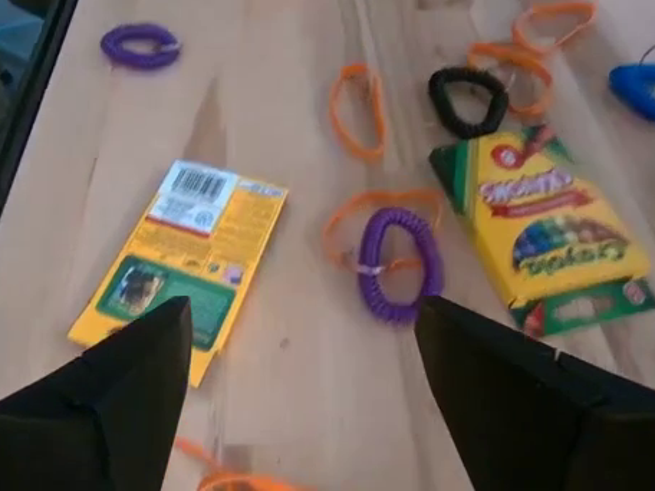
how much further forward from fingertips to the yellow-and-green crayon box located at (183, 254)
Still 0.124 m.
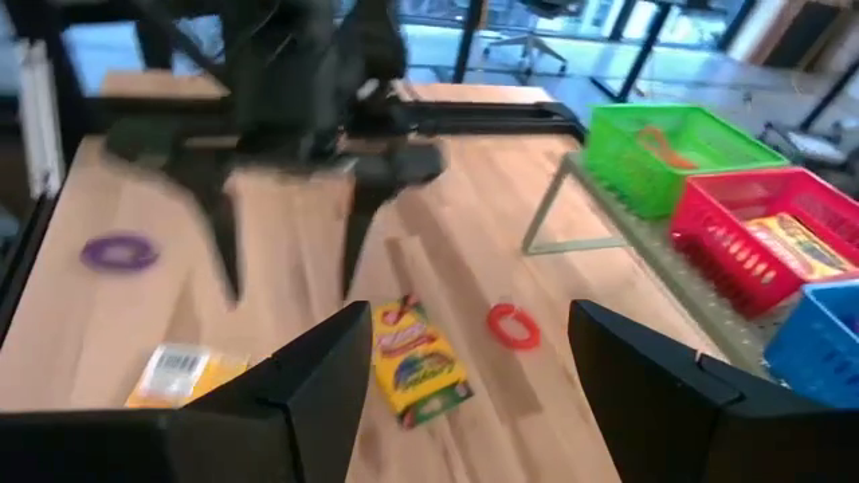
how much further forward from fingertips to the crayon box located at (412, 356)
Still 0.221 m.
